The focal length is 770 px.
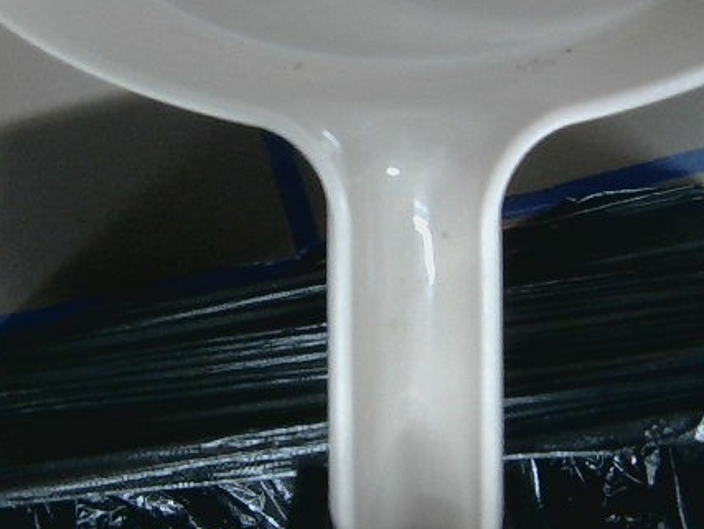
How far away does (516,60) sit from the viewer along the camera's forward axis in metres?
0.181

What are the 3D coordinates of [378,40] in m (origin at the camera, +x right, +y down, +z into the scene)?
(0.007, -0.056, 0.188)

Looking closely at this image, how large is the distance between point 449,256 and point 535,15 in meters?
0.086

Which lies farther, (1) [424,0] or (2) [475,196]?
(1) [424,0]

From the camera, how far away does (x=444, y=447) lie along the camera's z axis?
13.3 centimetres

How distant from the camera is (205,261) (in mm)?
297

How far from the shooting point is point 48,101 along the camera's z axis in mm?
263

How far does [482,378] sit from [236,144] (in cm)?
16.7

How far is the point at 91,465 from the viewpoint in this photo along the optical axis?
0.217 metres

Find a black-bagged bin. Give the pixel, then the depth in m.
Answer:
(647, 383), 0.202 m

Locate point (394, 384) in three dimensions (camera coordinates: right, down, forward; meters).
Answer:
(0.007, 0.021, 0.134)

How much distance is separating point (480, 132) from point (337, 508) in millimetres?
70

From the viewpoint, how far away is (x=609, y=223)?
10.63 inches

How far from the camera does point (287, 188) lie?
282 mm

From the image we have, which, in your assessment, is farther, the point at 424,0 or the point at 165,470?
the point at 165,470

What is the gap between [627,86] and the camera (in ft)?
0.496

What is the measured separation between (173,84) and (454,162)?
0.063 meters
